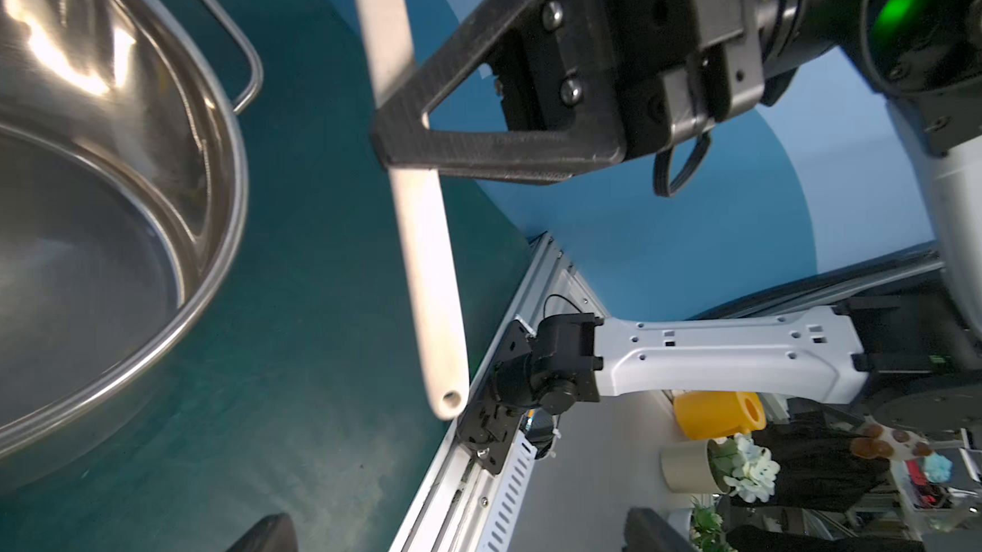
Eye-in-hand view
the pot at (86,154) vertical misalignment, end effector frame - 4 centimetres up
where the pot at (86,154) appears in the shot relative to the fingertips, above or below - above
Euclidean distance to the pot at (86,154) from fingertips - 37 centimetres
